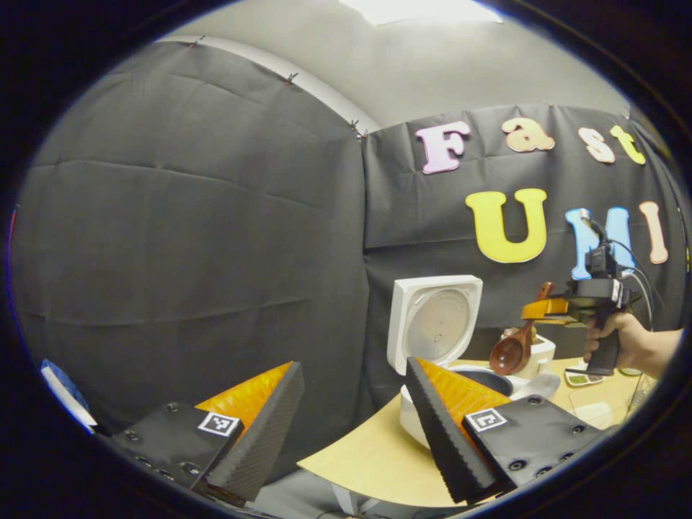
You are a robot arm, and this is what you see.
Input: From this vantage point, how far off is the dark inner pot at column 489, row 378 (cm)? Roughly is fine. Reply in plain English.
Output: The dark inner pot at column 489, row 378 has a depth from the camera of 42 centimetres.
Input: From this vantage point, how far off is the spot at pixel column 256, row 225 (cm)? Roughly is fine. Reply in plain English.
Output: The spot at pixel column 256, row 225 has a depth from the camera of 68 centimetres.
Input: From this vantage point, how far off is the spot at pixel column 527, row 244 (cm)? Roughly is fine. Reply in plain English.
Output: The spot at pixel column 527, row 244 has a depth from the camera of 71 centimetres.
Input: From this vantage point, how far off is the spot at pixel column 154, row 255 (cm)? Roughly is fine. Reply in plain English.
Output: The spot at pixel column 154, row 255 has a depth from the camera of 42 centimetres.
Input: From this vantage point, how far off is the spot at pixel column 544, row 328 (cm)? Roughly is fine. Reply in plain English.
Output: The spot at pixel column 544, row 328 has a depth from the camera of 63 centimetres.
